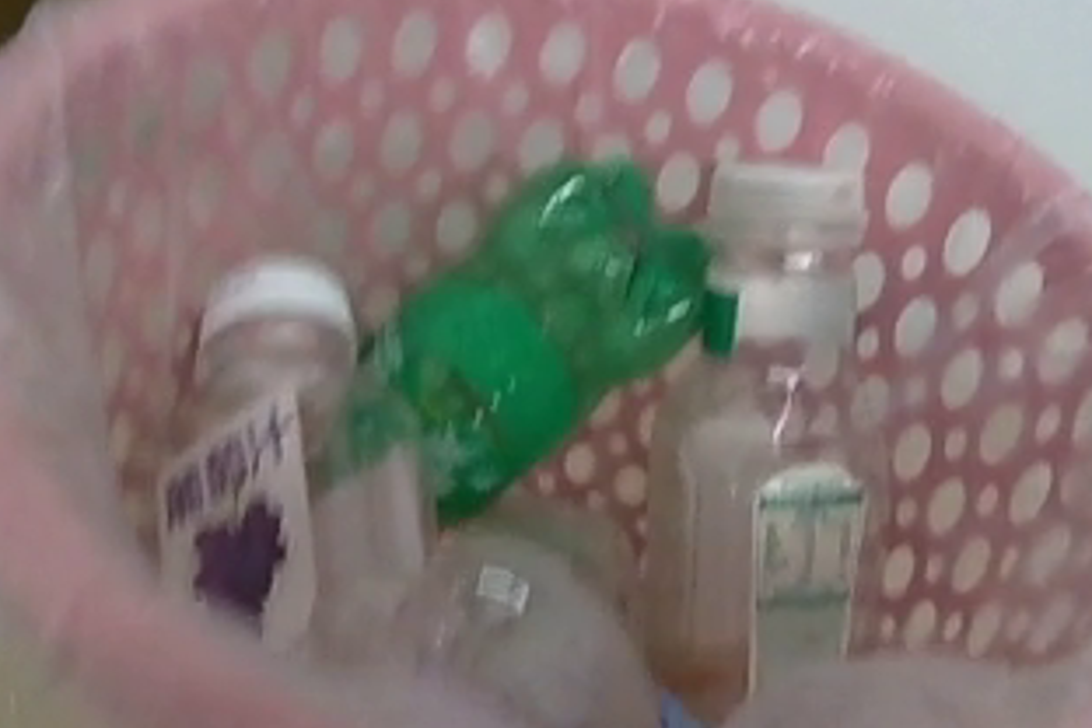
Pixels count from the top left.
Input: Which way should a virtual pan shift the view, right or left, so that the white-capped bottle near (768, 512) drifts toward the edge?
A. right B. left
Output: B
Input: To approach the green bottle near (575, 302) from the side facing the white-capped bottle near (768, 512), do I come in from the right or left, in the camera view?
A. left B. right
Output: B
